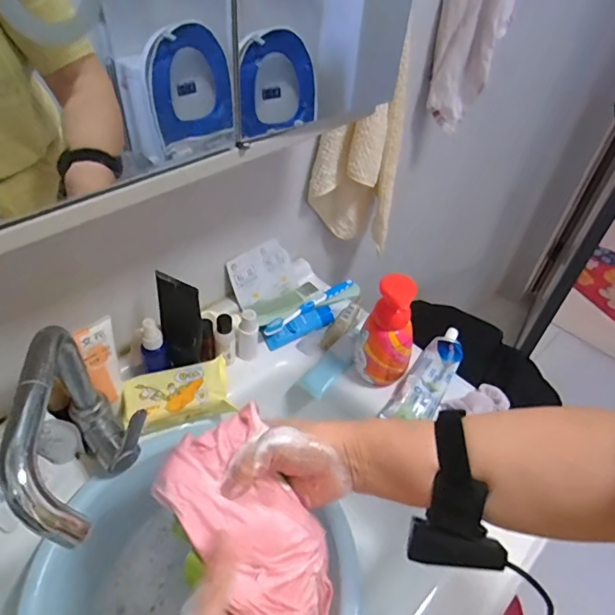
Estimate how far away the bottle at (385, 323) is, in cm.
60.5
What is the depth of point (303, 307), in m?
0.715
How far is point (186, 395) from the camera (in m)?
0.574
